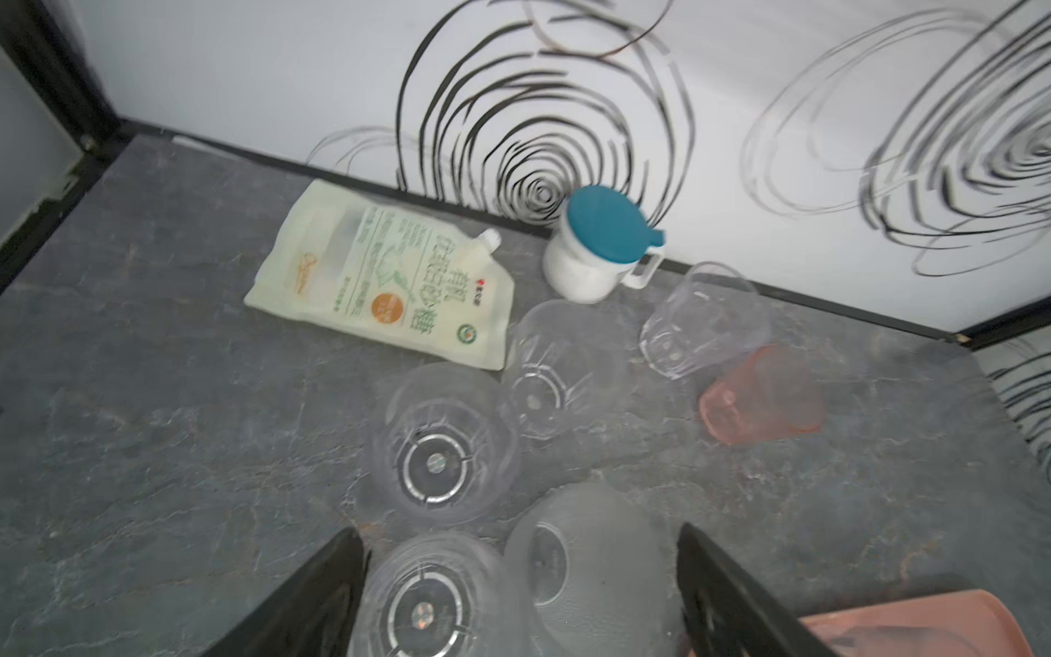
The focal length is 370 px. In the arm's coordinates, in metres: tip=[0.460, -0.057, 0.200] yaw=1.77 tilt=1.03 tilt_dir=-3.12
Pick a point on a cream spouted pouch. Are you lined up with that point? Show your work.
Cream spouted pouch: pixel (370, 270)
Spot straight below the gripper: (437, 562)
Gap right in the picture ≈ -0.082 m
Gap up in the picture ≈ 0.205 m
Picture right, in the arm's axes = (cos(yaw), sin(yaw)) = (cos(1.77), sin(1.77)) = (-0.198, 0.980)
Picture up, in the arm's axes = (-sin(yaw), cos(yaw)) = (-0.980, -0.198)
Move = gap right * picture right + gap up * picture up = -0.082 * (-0.198, 0.980) + 0.205 * (-0.980, -0.198) = (-0.185, -0.121) m
Target = tip + move = (0.460, -0.057) + (-0.185, -0.121) = (0.275, -0.178) m
Length of the move = sqrt((-0.185)^2 + (-0.121)^2) = 0.221 m
Lined up (within 0.02 m)? 0.221 >= 0.02, so no
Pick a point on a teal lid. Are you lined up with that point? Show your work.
Teal lid: pixel (607, 222)
Spot straight below the gripper: (437, 562)
Gap right in the picture ≈ 0.117 m
Gap up in the picture ≈ 0.249 m
Picture right, in the arm's axes = (cos(yaw), sin(yaw)) = (cos(1.77), sin(1.77)) = (-0.198, 0.980)
Picture up, in the arm's axes = (-sin(yaw), cos(yaw)) = (-0.980, -0.198)
Move = gap right * picture right + gap up * picture up = 0.117 * (-0.198, 0.980) + 0.249 * (-0.980, -0.198) = (-0.267, 0.065) m
Target = tip + move = (0.460, -0.057) + (-0.267, 0.065) = (0.193, 0.008) m
Length of the move = sqrt((-0.267)^2 + 0.065^2) = 0.275 m
Lined up (within 0.02 m)? 0.275 >= 0.02, so no
